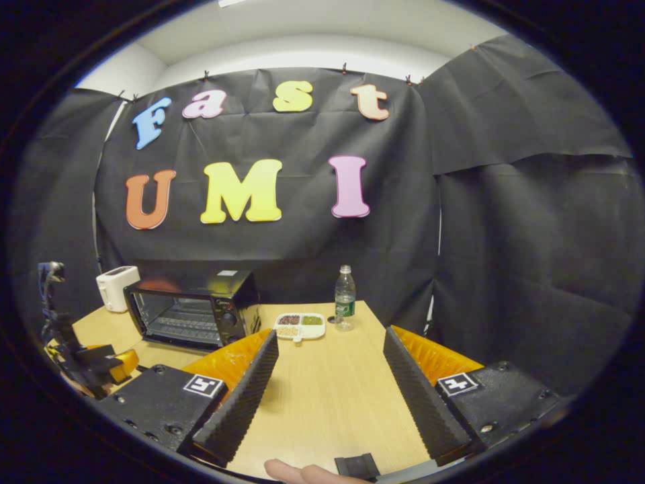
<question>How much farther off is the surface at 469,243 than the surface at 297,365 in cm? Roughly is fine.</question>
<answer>30 cm</answer>
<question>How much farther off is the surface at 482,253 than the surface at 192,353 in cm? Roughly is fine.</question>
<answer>24 cm</answer>
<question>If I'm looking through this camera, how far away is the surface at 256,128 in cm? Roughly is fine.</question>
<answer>86 cm</answer>
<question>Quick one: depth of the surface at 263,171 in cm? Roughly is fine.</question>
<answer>88 cm</answer>
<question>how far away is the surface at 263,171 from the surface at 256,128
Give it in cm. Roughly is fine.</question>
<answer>26 cm</answer>
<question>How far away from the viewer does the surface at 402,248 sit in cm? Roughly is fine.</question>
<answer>95 cm</answer>
